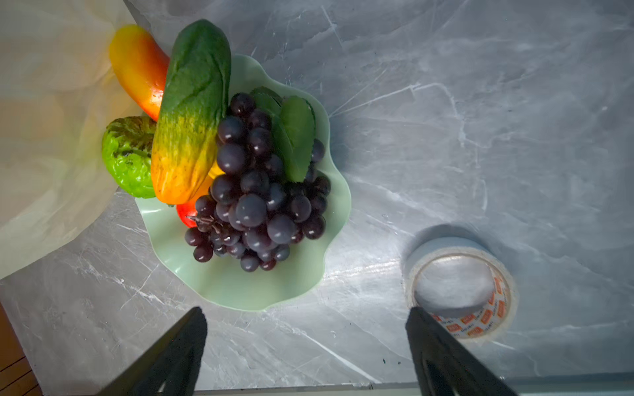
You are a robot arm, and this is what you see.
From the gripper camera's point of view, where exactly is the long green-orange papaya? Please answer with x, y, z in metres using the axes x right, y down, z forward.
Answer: (-0.076, -0.055, 0.149)
